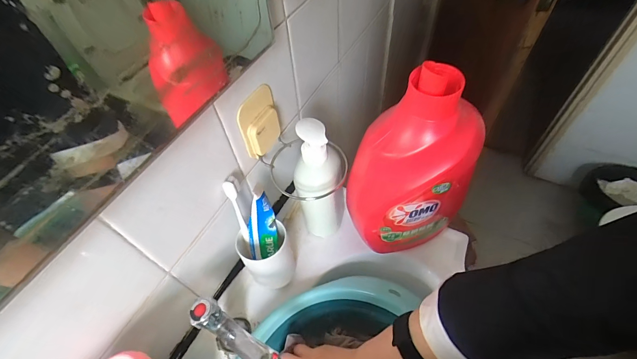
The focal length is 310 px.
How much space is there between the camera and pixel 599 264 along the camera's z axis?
0.720ft

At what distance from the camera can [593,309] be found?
0.736ft

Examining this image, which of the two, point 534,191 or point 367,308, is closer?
point 367,308

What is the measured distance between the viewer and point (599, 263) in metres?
0.220

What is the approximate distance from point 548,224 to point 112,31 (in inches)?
85.01

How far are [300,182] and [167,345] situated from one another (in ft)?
0.938

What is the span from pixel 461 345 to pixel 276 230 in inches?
10.59

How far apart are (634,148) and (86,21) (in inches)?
90.69

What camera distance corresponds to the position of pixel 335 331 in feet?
1.563

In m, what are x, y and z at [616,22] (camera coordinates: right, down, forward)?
(1.032, -0.544, 1.081)

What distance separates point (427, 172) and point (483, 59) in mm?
756

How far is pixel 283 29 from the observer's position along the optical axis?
401 millimetres

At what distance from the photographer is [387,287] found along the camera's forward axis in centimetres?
47.1

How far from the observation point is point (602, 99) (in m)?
1.264

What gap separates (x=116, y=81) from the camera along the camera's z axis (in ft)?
4.280

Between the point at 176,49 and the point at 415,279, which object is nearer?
the point at 176,49

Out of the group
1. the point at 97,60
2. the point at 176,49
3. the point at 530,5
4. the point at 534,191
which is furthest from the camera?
the point at 534,191

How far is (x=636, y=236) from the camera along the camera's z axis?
0.214 meters

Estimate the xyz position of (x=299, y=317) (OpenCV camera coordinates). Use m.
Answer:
(-0.029, 0.207, 0.471)

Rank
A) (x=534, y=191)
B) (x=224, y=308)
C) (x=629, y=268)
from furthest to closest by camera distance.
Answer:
(x=534, y=191) → (x=224, y=308) → (x=629, y=268)

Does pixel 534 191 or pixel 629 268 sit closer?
pixel 629 268

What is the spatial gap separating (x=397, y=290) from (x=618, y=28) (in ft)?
4.306

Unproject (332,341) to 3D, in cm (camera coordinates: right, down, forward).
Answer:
(2.0, 23.8, 46.1)
